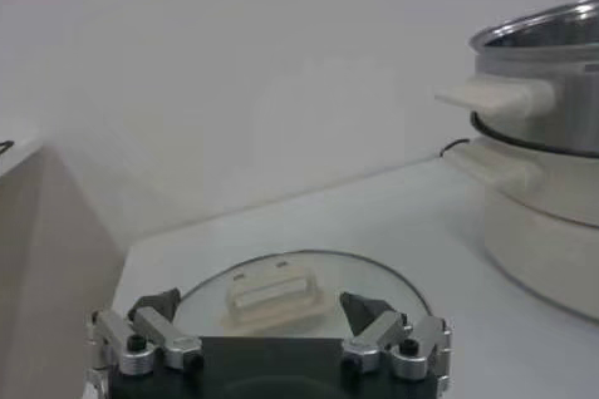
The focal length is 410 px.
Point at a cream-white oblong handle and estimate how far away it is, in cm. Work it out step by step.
Position in the image: (501, 97)
Opposite edges: (441, 91), (555, 102)
Apparent size = √((555 - 441)² + (102 - 91)²) = 115 px
Real size ≈ 8.2 cm
Distance from the camera = focal length · real size / apparent size = 410 · 8.2 / 115 = 29.2 cm
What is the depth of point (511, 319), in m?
0.358
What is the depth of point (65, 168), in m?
0.652
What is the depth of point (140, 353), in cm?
14.3
